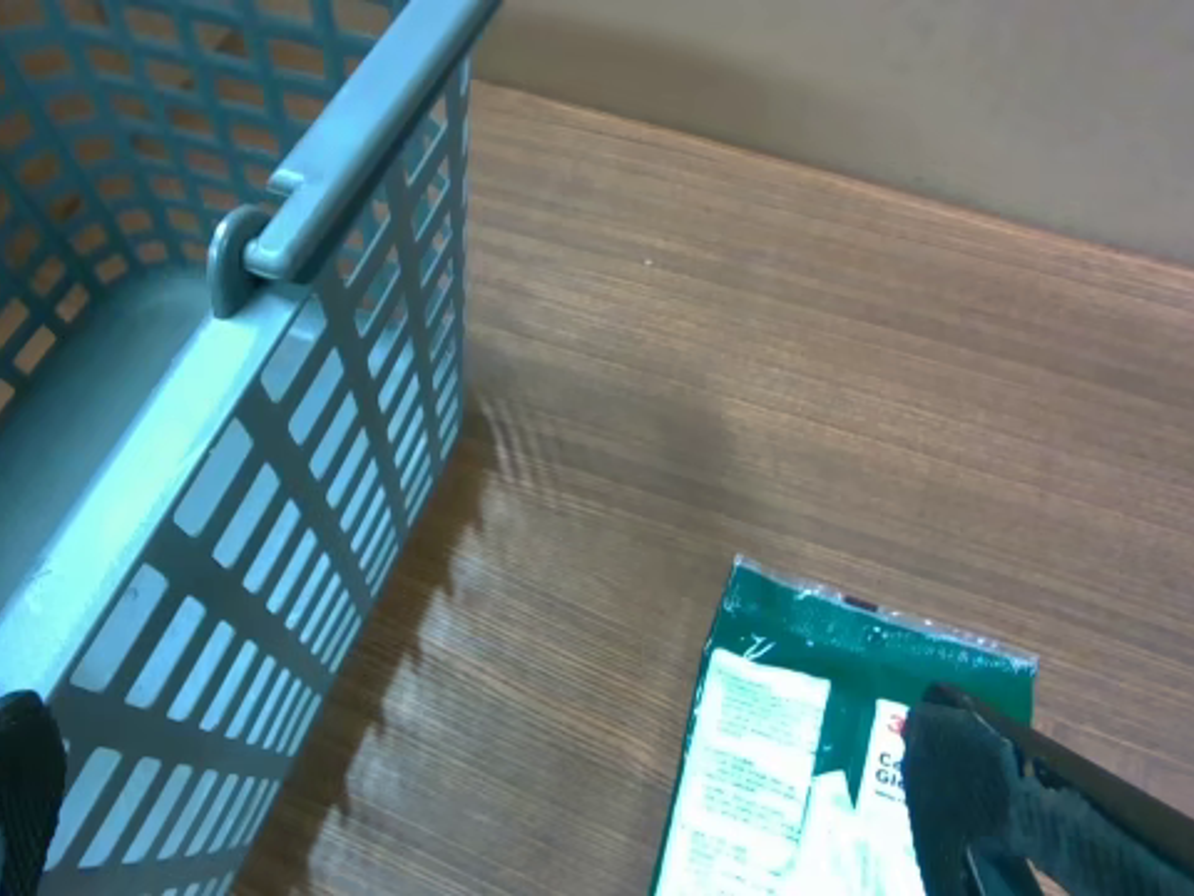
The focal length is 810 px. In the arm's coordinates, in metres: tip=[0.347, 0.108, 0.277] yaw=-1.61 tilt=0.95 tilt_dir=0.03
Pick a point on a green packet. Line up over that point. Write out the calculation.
Green packet: pixel (822, 663)
Where the gripper would land: (545, 843)
Gap right in the image ≈ 0.125 m
Gap up in the image ≈ 0.072 m
Image right, in the arm's axes = (cos(yaw), sin(yaw)) = (cos(-1.61), sin(-1.61)) = (-0.039, -0.999)
Image up, in the arm's axes = (-sin(yaw), cos(yaw)) = (0.999, -0.039)
Move = gap right × image right + gap up × image up = 0.125 × (-0.039, -0.999) + 0.072 × (0.999, -0.039) = (0.067, -0.128) m
New position = tip + move = (0.347, 0.108) + (0.067, -0.128) = (0.414, -0.020) m
Length of the move = √(0.067² + (-0.128)²) = 0.144 m
Already lined up (within 0.02 m)? 0.144 ≥ 0.02, so no
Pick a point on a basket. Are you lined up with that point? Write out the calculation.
Basket: pixel (75, 414)
Where the gripper would land: (545, 843)
Gap right in the image ≈ -0.247 m
Gap up in the image ≈ 0.207 m
Image right, in the arm's axes = (cos(yaw), sin(yaw)) = (cos(-1.61), sin(-1.61)) = (-0.039, -0.999)
Image up, in the arm's axes = (-sin(yaw), cos(yaw)) = (0.999, -0.039)
Move = gap right × image right + gap up × image up = -0.247 × (-0.039, -0.999) + 0.207 × (0.999, -0.039) = (0.216, 0.239) m
New position = tip + move = (0.347, 0.108) + (0.216, 0.239) = (0.563, 0.347) m
Length of the move = √(0.216² + 0.239²) = 0.322 m
Lined up (within 0.02 m)? 0.322 ≥ 0.02, so no
